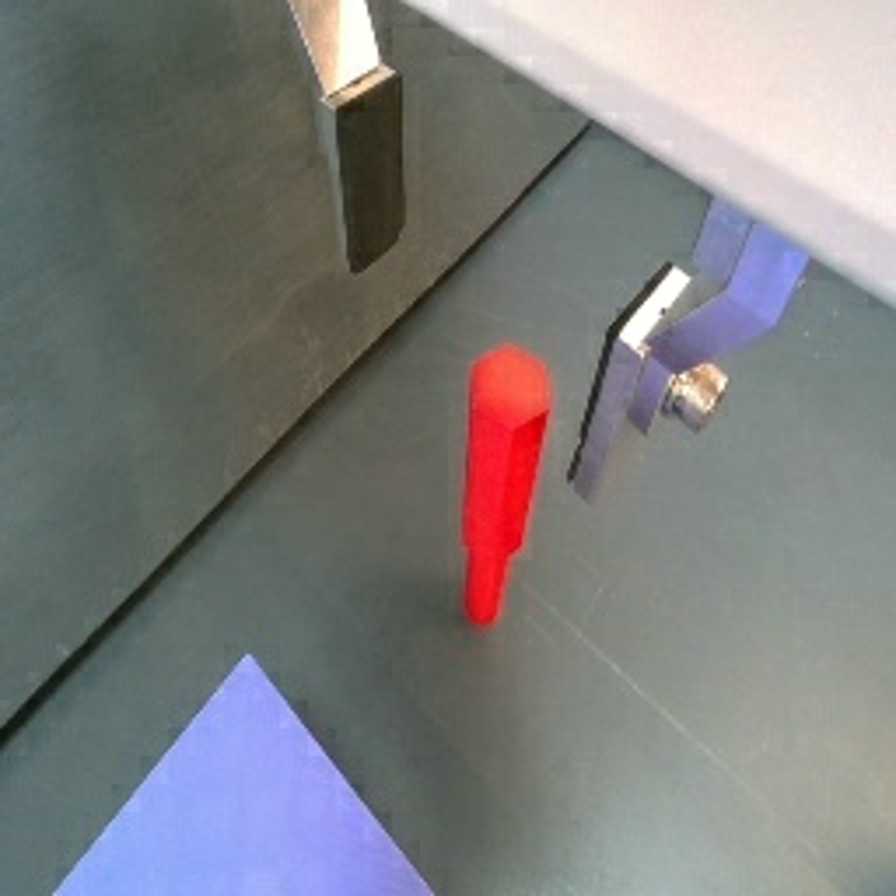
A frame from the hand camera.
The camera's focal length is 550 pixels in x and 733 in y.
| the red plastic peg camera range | 0.14m |
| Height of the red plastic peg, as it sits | 0.10m |
